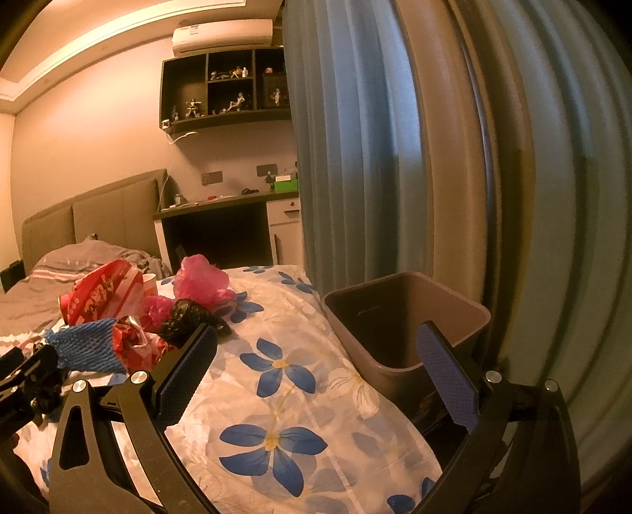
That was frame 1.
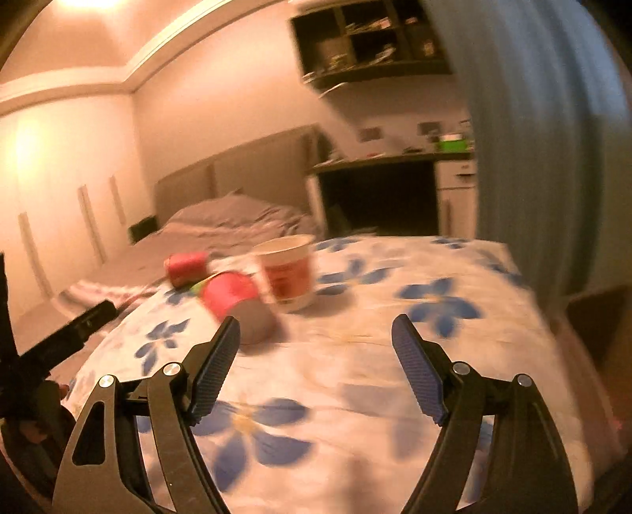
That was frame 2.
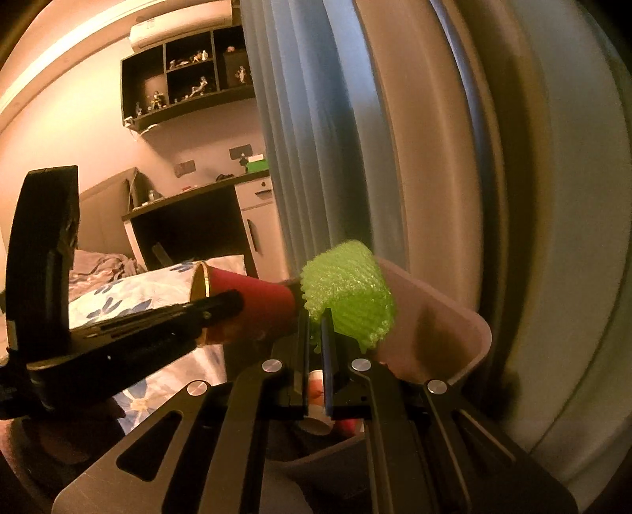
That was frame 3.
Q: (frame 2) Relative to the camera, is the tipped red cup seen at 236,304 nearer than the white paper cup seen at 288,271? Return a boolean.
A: true
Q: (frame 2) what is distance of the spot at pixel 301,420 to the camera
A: The depth of the spot at pixel 301,420 is 156 mm.
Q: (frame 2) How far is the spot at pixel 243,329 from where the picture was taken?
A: The distance between the camera and the spot at pixel 243,329 comes out to 228 mm.
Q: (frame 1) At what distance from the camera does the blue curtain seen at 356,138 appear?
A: As far as I can tell, the blue curtain seen at 356,138 is 754 mm from the camera.
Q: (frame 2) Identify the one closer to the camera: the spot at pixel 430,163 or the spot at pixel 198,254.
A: Of the spot at pixel 430,163 and the spot at pixel 198,254, nearest the camera position is the spot at pixel 198,254.
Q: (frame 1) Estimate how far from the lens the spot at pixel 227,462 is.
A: The camera is separated from the spot at pixel 227,462 by 165 mm.
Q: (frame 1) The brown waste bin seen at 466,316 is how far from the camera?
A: From where the picture was taken, the brown waste bin seen at 466,316 is about 366 mm away.
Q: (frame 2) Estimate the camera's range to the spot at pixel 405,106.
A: The depth at the spot at pixel 405,106 is 1433 mm.
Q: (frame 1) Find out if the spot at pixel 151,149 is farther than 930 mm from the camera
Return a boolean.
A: true
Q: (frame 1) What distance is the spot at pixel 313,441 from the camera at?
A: The range from the camera to the spot at pixel 313,441 is 204 mm.
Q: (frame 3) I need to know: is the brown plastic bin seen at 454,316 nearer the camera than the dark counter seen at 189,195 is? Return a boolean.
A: true
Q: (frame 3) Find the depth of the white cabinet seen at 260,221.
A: Along the camera's viewing axis, the white cabinet seen at 260,221 is 1361 mm out.
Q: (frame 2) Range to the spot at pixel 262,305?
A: The spot at pixel 262,305 sits 235 mm from the camera.
